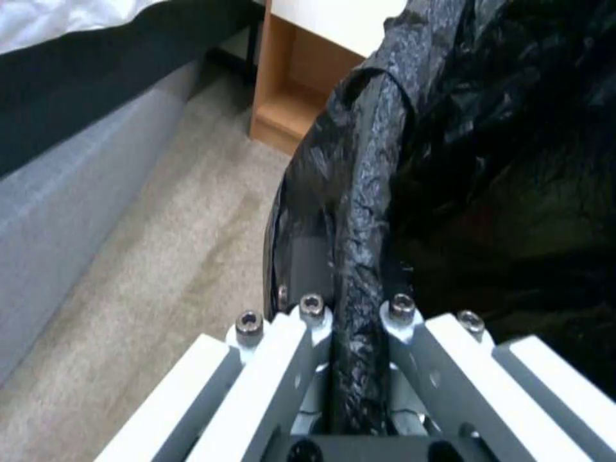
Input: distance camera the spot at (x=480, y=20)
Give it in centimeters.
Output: 16.2 centimeters
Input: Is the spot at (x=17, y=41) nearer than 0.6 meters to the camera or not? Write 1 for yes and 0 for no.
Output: 1
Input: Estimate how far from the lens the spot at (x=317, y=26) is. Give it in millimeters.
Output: 763 millimeters
